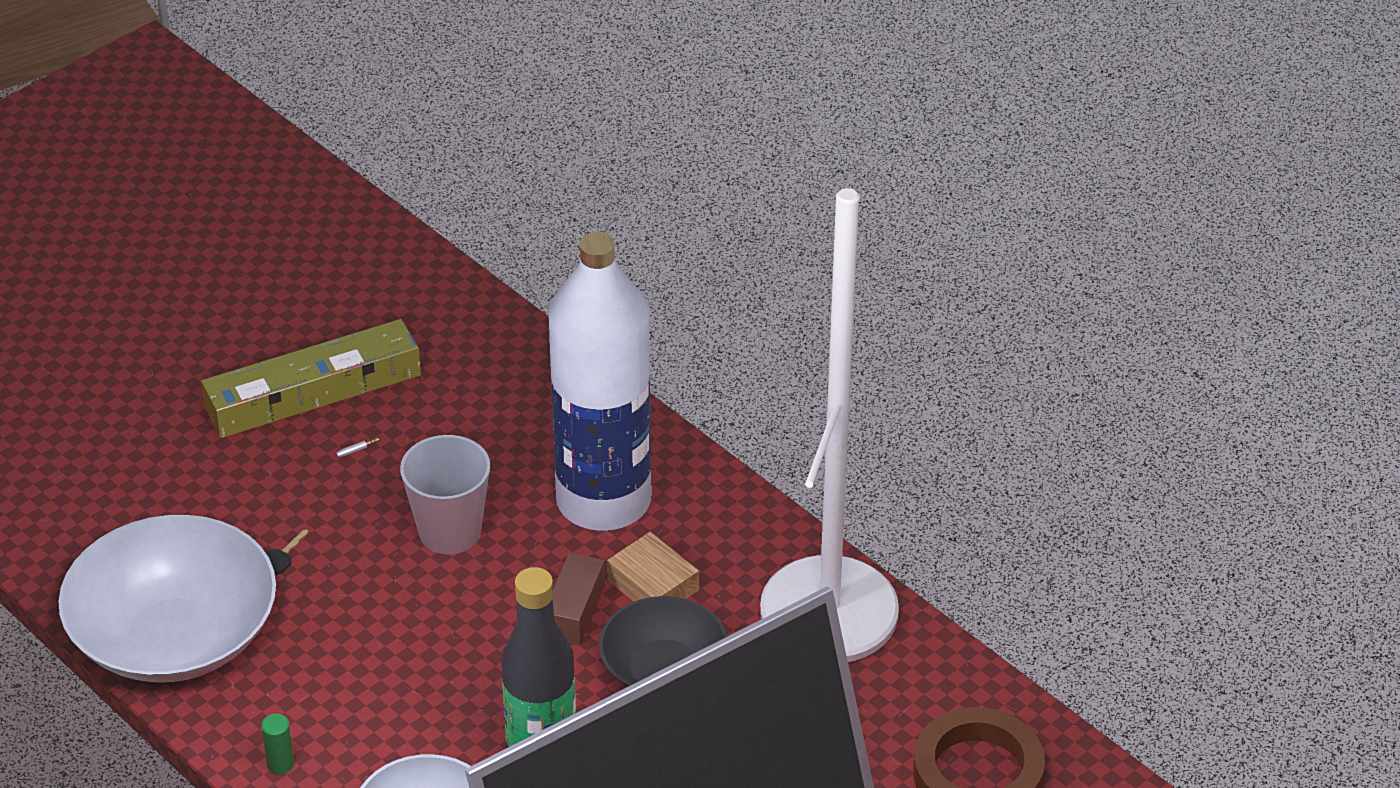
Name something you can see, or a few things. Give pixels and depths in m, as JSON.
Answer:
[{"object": "bowl", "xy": [656, 636], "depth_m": 2.895}, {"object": "box", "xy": [310, 378], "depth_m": 3.084}]

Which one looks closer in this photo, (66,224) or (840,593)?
(840,593)

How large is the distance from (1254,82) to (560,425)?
191.8 centimetres

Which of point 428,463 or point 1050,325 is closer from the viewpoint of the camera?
point 428,463

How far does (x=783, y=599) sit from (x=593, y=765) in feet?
1.259

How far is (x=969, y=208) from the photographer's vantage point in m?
4.365

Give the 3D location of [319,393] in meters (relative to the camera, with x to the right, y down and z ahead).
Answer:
(-0.360, 0.000, 3.097)

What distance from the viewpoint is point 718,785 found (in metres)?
2.657

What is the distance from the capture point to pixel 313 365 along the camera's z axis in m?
3.097

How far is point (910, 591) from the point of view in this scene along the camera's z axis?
2942mm

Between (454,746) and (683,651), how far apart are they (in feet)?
0.730

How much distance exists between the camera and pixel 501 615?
2.920 m

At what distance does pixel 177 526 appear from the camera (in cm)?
293.3

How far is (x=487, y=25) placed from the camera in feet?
15.245

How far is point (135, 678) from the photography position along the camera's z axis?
2815 mm

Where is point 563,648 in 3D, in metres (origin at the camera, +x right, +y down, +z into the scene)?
(-0.112, 0.208, 2.683)

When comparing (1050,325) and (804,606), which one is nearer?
(804,606)

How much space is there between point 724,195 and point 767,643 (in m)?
1.804
